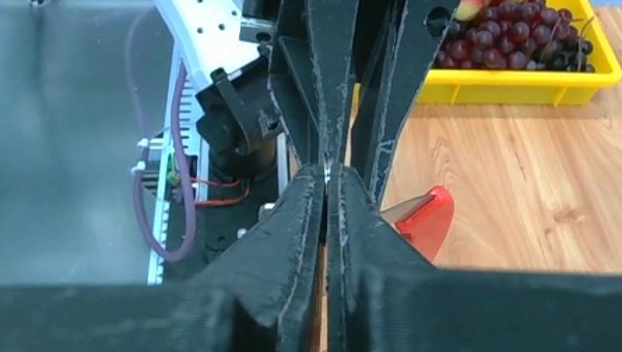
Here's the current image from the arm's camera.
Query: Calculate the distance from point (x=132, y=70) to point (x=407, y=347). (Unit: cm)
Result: 69.3 cm
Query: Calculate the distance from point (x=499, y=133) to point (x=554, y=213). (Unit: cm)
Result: 10.7 cm
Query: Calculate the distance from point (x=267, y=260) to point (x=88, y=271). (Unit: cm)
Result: 50.7 cm
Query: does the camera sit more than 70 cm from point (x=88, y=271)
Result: no
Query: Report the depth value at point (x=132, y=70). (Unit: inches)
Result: 26.8 in
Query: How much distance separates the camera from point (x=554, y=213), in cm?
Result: 61.8 cm
